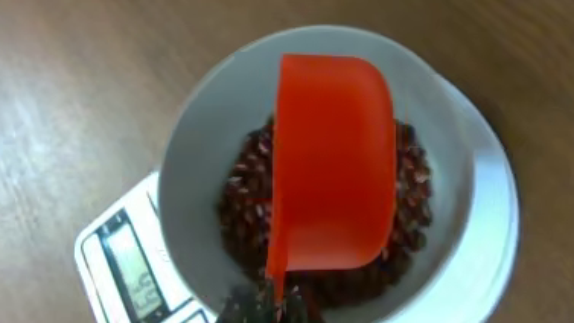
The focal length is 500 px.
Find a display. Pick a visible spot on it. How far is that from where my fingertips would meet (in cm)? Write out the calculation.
Where the fingertips would meet: at (277, 311), depth ≈ 9.5 cm
Display: at (136, 275), depth ≈ 26.5 cm
Ahead = object depth - fingertip depth = 26.5 - 9.5 = 17.0 cm
Right of the fingertips ≈ -7.6 cm
Down from the fingertips ≈ 4.3 cm
Distance = √(ahead² + right² + down²) = √(17.0² + (-7.6)² + 4.3²) = 19.1 cm
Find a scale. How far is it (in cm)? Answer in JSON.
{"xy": [156, 322], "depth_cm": 25.3}
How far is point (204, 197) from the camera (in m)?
0.213
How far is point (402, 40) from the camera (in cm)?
28.2
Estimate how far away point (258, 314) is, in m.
0.080
